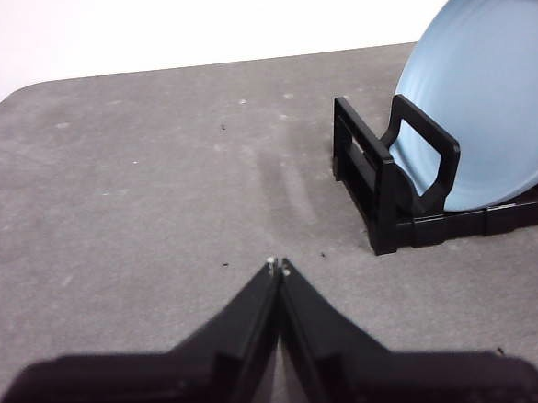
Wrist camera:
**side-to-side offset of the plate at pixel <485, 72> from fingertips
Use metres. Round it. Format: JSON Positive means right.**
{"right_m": 0.17}

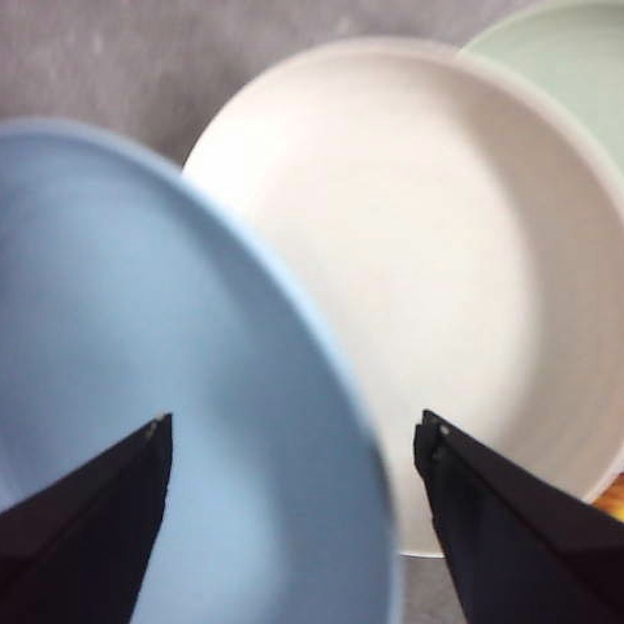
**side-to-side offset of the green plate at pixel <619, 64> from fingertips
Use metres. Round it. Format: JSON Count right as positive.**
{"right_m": 0.17}

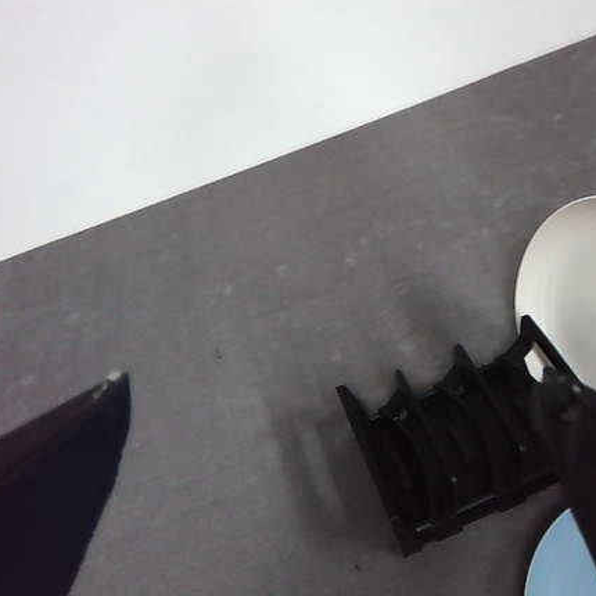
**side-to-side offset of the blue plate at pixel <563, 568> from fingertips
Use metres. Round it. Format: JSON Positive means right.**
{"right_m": 0.03}

